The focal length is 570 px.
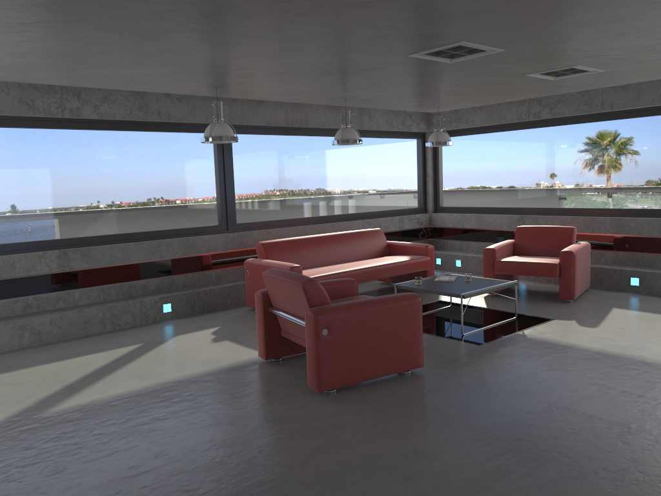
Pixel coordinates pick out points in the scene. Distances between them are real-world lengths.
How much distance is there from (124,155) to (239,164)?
165cm

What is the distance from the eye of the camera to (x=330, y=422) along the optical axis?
3.90 meters

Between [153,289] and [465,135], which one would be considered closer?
[153,289]

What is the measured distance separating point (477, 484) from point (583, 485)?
1.76 ft

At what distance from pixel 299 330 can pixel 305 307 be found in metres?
0.40

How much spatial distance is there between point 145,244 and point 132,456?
405cm

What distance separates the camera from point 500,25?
3.92m

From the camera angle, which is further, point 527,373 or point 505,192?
point 505,192

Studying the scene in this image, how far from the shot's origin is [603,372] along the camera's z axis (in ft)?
15.3

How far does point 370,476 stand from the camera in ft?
10.4

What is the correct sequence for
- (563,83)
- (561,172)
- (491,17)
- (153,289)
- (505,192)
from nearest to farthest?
1. (491,17)
2. (563,83)
3. (153,289)
4. (561,172)
5. (505,192)

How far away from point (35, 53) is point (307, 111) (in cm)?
488

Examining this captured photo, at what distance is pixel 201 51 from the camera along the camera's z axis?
14.3ft

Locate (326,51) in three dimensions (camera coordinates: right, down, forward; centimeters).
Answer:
(-3, -154, 449)

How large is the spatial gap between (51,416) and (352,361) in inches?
88.6

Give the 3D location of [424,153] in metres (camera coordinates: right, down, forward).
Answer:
(1.74, -1.75, 10.60)

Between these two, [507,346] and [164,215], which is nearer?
[507,346]

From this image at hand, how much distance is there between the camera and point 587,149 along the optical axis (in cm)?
850

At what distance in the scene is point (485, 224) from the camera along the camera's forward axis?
977 cm

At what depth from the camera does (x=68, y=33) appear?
12.2 feet

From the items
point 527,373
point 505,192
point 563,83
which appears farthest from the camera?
point 505,192

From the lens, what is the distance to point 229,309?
7.59 meters

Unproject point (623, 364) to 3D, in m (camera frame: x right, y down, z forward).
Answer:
(2.47, 0.98, 4.83)
